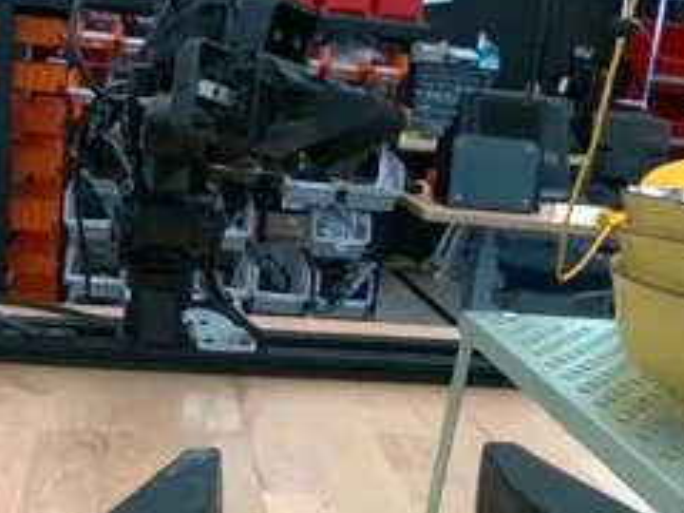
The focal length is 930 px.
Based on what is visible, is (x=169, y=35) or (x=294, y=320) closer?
(x=169, y=35)

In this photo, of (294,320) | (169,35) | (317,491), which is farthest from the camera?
(294,320)

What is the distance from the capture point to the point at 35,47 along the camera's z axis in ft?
9.413

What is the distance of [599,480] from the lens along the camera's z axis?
0.644 m

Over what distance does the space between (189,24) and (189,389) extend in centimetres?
27.4

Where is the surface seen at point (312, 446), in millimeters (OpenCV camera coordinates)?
(-22, 132, 636)

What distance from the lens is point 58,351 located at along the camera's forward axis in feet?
2.381

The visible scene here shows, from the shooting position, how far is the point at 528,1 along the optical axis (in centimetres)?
504.2

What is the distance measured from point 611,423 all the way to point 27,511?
31.9 cm

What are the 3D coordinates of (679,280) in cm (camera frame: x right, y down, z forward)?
(11.3, 0.9, 32.5)

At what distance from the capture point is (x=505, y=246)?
295.4 centimetres

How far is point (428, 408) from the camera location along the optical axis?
73.9 centimetres

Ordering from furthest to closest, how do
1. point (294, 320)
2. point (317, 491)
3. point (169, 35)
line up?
point (294, 320), point (169, 35), point (317, 491)

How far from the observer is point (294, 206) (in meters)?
2.483

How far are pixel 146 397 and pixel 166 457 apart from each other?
0.113 meters

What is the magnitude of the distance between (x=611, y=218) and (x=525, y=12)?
2.843 metres

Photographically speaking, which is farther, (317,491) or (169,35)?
(169,35)

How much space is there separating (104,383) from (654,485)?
489 millimetres

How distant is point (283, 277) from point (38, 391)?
1.867 meters

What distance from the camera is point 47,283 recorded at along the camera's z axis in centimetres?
298.8

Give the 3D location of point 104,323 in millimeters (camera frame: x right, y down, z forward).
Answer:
(-207, 58, 781)

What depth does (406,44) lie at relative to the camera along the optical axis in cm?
239.3
